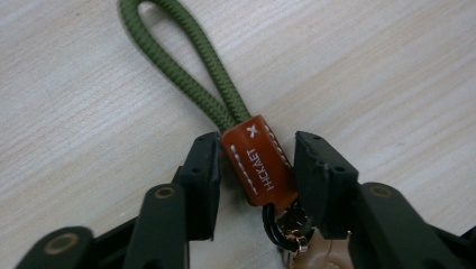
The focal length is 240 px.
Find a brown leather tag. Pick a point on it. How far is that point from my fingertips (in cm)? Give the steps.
Where the fingertips would meet: at (258, 150), depth ≈ 11.4 cm
Brown leather tag: at (253, 149), depth ≈ 9.9 cm
Ahead = object depth - fingertip depth = 9.9 - 11.4 = -1.5 cm
Right of the fingertips ≈ -0.3 cm
Down from the fingertips ≈ -0.1 cm
Total distance = √(ahead² + right² + down²) = √((-1.5)² + (-0.3)² + (-0.1)²) = 1.5 cm
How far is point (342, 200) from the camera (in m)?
0.07
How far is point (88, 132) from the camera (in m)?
0.10
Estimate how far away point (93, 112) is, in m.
0.10
